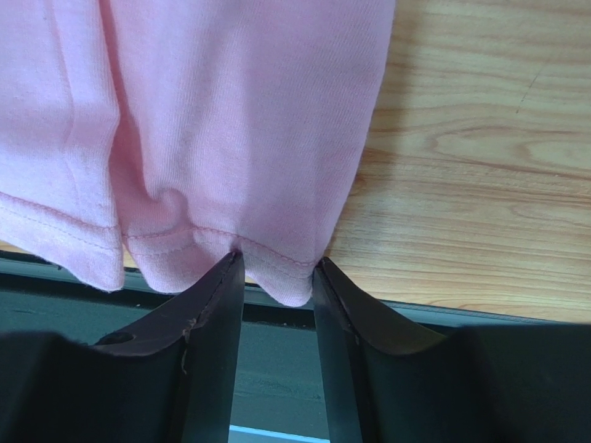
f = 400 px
The range from the camera to the surface at (570, 157) is 11.3 centimetres.
The range from the camera to the surface at (31, 295) is 19.3 centimetres.
The range from the camera to the surface at (170, 331) is 8.0 centimetres.
The range from the camera to the surface at (589, 281) is 14.4 centimetres.
The range from the camera to the surface at (393, 335) is 7.8 centimetres.
